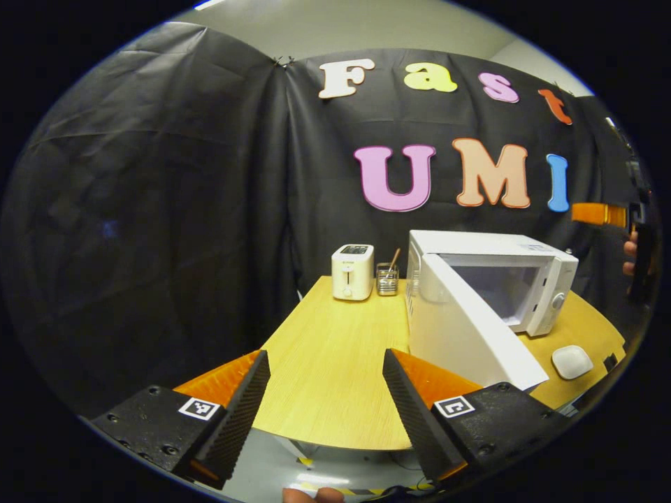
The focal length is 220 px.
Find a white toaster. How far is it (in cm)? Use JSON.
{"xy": [353, 272], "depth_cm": 63.7}
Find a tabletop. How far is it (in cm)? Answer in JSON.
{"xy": [333, 349], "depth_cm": 44.2}
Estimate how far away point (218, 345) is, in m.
0.56
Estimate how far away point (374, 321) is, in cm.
55.5
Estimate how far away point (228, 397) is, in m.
0.08
